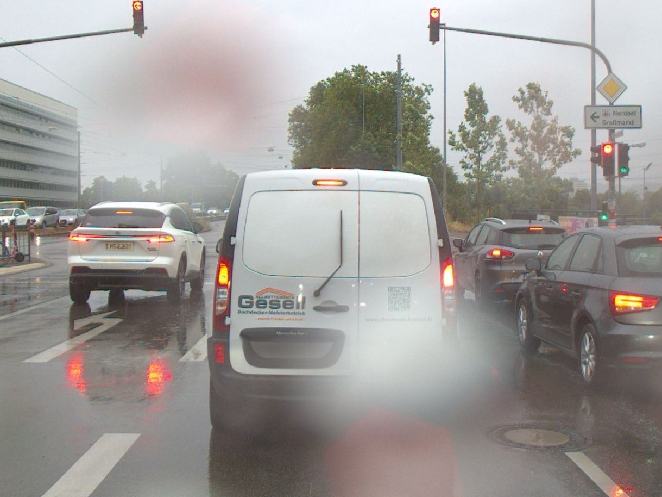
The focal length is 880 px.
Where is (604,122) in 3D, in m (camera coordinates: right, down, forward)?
(7.21, -3.17, 22.79)

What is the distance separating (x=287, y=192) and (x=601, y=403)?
3345 mm

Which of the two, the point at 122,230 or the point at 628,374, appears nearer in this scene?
the point at 628,374

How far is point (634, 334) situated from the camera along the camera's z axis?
7.21 m

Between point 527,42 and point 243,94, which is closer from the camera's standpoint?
point 243,94

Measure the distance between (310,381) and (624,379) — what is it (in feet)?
10.1

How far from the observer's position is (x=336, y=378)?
224 inches

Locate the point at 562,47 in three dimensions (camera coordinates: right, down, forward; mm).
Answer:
(6158, -5072, 22921)

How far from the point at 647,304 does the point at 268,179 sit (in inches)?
144

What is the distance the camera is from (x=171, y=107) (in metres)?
14.3

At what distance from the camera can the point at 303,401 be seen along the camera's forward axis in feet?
18.7

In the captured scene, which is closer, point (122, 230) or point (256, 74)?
point (256, 74)

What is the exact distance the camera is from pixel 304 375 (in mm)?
5753

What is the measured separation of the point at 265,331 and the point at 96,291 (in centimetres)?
923

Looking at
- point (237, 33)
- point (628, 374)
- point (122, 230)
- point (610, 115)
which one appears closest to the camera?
point (237, 33)

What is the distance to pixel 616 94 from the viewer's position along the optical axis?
901 inches

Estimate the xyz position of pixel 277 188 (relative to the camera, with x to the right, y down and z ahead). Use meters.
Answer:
(-0.36, -0.38, 5.85)

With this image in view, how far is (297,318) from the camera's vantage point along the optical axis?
5765 mm

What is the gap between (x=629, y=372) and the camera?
7.39 metres

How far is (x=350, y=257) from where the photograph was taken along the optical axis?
227 inches

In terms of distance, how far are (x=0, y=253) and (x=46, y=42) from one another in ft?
18.0

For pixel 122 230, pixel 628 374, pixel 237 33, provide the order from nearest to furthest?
pixel 237 33, pixel 628 374, pixel 122 230

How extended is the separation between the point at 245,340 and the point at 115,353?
8.92 meters
